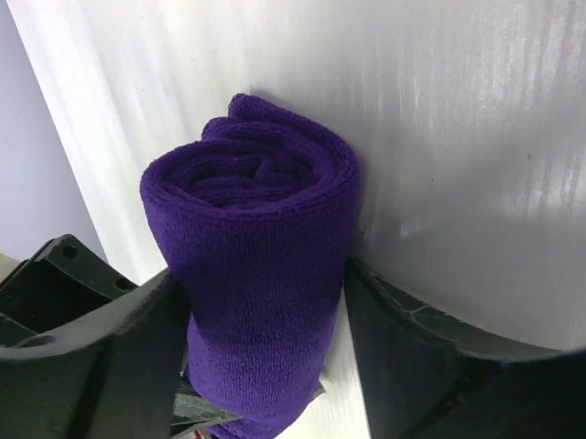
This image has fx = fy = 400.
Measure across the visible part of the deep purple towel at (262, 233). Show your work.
Real size: about 12.6 cm
Opposite edges: (229, 103), (307, 404)
Size in pixels = sqrt((307 - 229)^2 + (404 - 103)^2) = 311 px
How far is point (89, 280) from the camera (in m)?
0.20
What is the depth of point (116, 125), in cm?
33.6
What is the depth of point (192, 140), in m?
0.23
